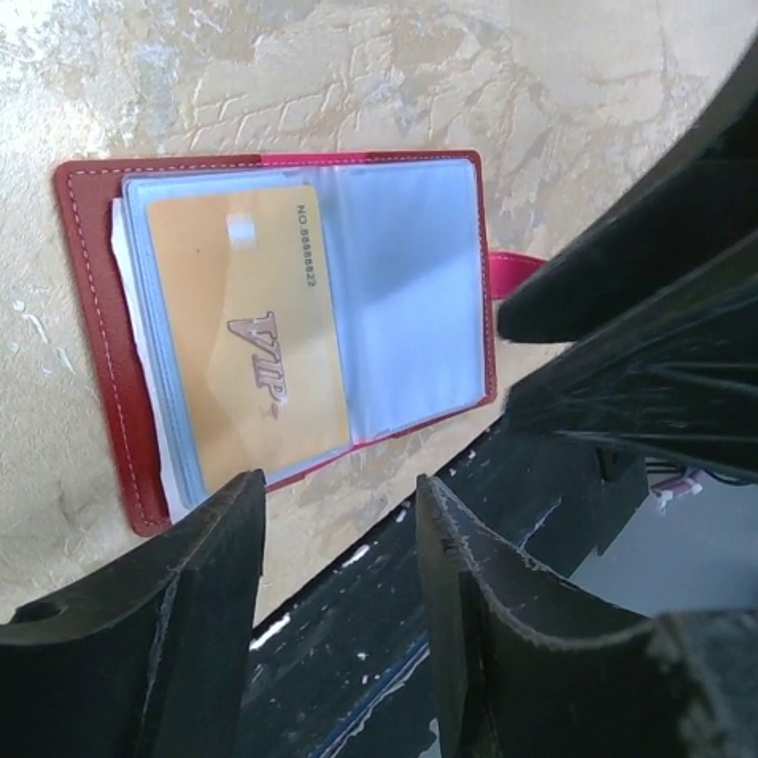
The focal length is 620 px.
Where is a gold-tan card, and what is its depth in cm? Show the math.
Location: (240, 255)
Edge pixels: (229, 195), (285, 467)
Size in the image = √((285 - 229)² + (467 - 195)²) = 278 px
True size ≈ 8.4 cm
Distance from the camera = focal length × true size / size in the image = 620 × 8.4 / 278 = 18.7 cm
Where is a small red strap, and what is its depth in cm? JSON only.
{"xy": [512, 269], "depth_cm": 26.8}
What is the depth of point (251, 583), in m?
0.13
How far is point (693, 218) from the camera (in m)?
0.16
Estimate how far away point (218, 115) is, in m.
0.18
